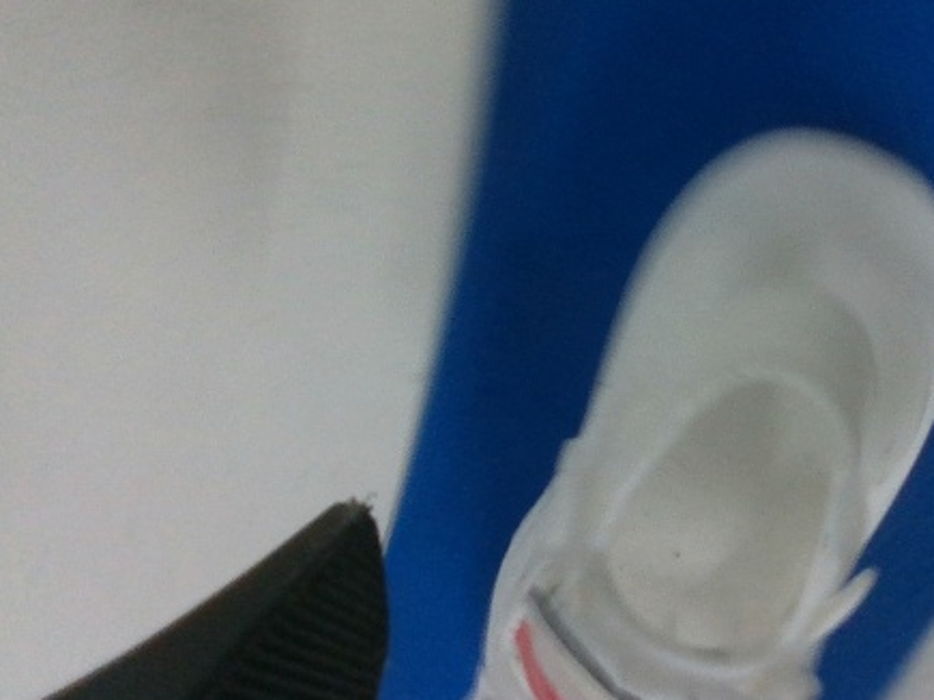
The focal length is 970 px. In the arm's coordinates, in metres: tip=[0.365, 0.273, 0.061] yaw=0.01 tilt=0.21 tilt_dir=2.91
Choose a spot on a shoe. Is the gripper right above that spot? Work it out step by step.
Shoe: pixel (759, 432)
Going straight down, the gripper lands at: (712, 442)
Error right in the picture ≈ 0.008 m
Error up in the picture ≈ 0.003 m
Picture right, in the arm's axes = (cos(yaw), sin(yaw)) = (cos(0.01), sin(0.01)) = (1.000, 0.010)
Picture up, in the arm's axes = (-sin(yaw), cos(yaw)) = (-0.010, 1.000)
Move = error right × picture right + error up × picture up = 0.008 × (1.000, 0.010) + 0.003 × (-0.010, 1.000) = (0.008, 0.003) m
Target = tip + move = (0.365, 0.273) + (0.008, 0.003) = (0.373, 0.276) m
Length of the move = √(0.008² + 0.003²) = 0.009 m
Lined up (within 0.02 m)? 0.009 < 0.02, so yes
